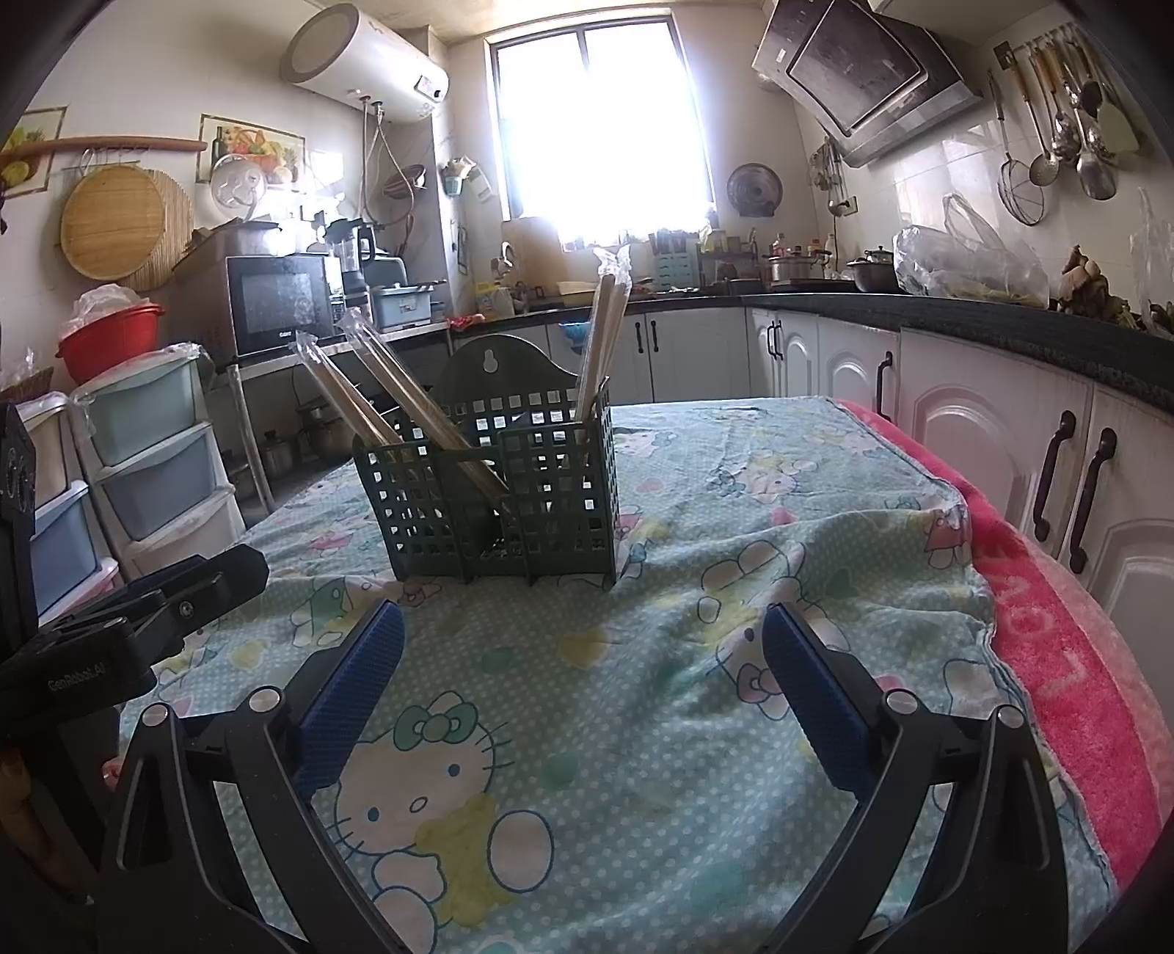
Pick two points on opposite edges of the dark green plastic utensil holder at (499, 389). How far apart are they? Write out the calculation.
Actual size ≈ 17.8 cm
Edge pixels: (486, 575), (487, 335)
Apparent size = √((487 - 486)² + (575 - 335)²) = 240 px
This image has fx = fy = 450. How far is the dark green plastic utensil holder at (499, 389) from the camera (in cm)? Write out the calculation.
Distance from the camera = focal length · actual size / apparent size = 450 · 17.8 / 240 = 33.4 cm
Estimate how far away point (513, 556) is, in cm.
30.7
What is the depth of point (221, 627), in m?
0.268
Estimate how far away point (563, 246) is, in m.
2.199
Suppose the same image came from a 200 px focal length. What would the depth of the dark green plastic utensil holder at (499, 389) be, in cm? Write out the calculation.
Distance from the camera = focal length · actual size / apparent size = 200 · 17.8 / 240 = 14.8 cm
